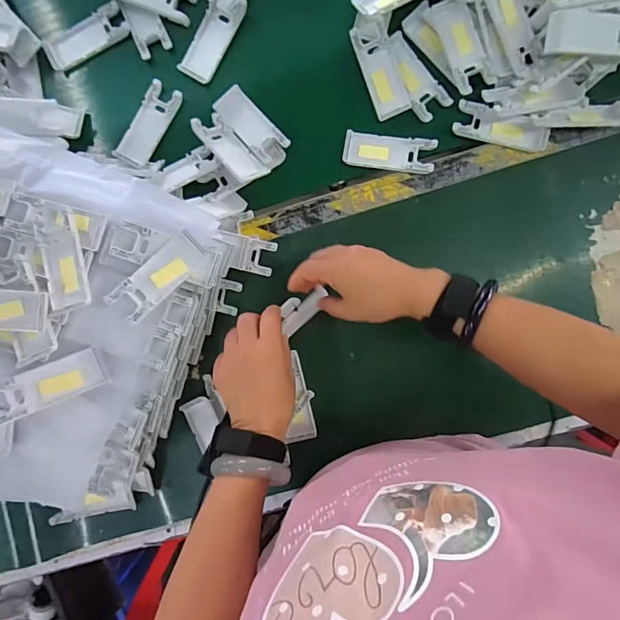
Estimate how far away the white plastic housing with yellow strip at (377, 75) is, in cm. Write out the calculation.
Endpoints: (354, 28), (389, 118)
Physical size ≈ 11.3 cm
Size in pixels = √((389 − 354)² + (118 − 28)²) = 97 px
Focal length ≈ 410 px
Distance = focal length × physical size ÷ size in pixels = 410 × 11.3 ÷ 97 = 47.8 cm
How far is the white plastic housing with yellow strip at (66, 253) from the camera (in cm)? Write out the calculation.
Endpoints: (47, 205), (69, 308)
Physical size ≈ 10.3 cm
Size in pixels = √((69 − 47)² + (308 − 205)²) = 105 px
Distance = focal length × physical size ÷ size in pixels = 410 × 10.3 ÷ 105 = 40.2 cm
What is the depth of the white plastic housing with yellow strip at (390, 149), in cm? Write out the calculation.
Endpoints: (342, 154), (434, 165)
Physical size ≈ 10.8 cm
Size in pixels = √((434 − 342)² + (165 − 154)²) = 93 px
Distance = focal length × physical size ÷ size in pixels = 410 × 10.8 ÷ 93 = 47.6 cm
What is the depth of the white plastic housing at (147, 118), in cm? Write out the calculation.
Endpoints: (175, 90), (131, 166)
Physical size ≈ 10.6 cm
Size in pixels = √((175 − 131)² + (166 − 90)²) = 88 px
Distance = focal length × physical size ÷ size in pixels = 410 × 10.6 ÷ 88 = 49.4 cm
